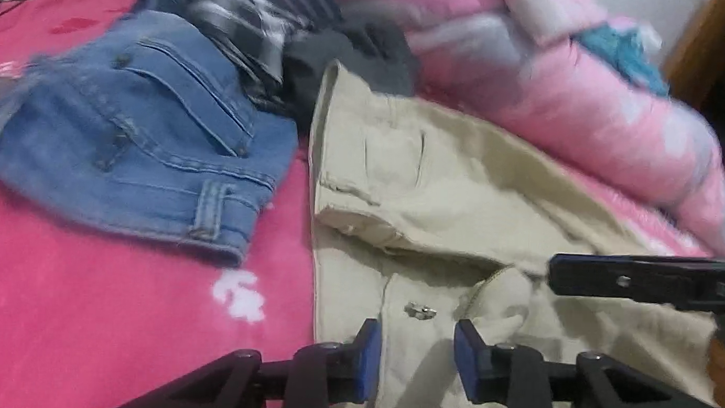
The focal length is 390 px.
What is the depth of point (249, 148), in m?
0.250
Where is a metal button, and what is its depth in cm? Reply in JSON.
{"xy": [419, 311], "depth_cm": 18.6}
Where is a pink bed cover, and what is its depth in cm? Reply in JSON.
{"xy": [100, 308], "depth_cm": 11.8}
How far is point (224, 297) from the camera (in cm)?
15.9
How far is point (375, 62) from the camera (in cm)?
44.3
